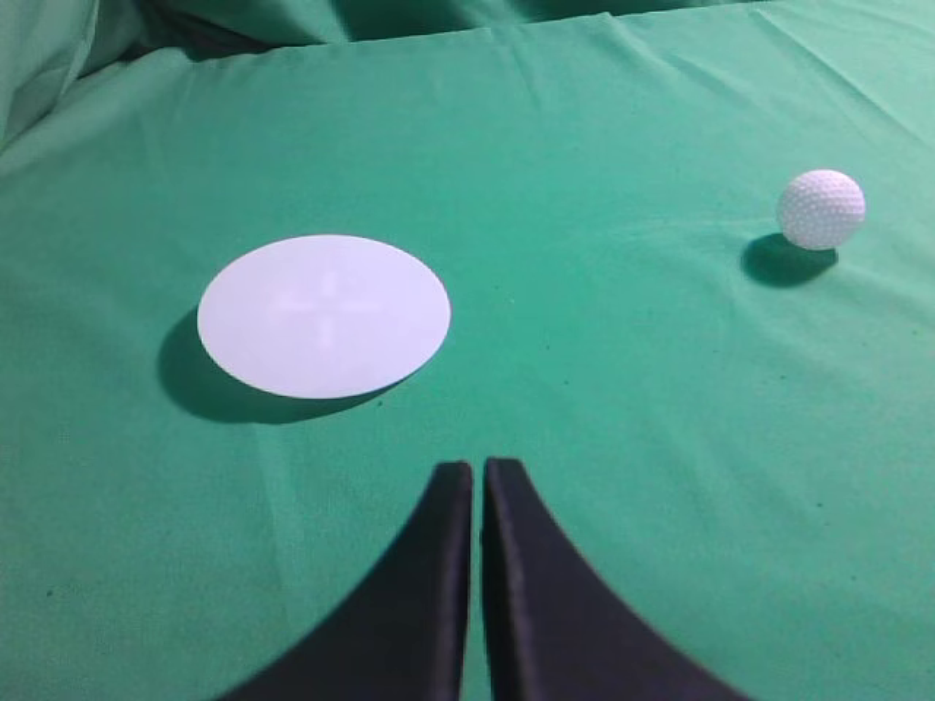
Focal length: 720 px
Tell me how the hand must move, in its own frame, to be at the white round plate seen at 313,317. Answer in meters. left 0.078 m / down 0.047 m / forward 0.223 m
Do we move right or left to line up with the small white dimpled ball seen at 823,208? right
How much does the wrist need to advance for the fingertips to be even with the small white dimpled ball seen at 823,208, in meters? 0.241 m
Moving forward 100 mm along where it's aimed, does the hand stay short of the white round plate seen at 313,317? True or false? true
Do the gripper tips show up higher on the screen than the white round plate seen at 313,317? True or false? false
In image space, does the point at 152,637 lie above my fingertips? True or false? false
